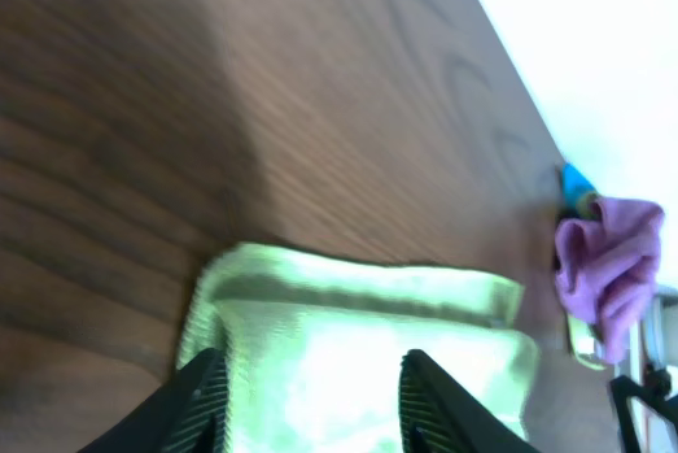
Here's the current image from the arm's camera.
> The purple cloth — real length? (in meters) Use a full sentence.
End to end, the purple cloth spans about 0.173m.
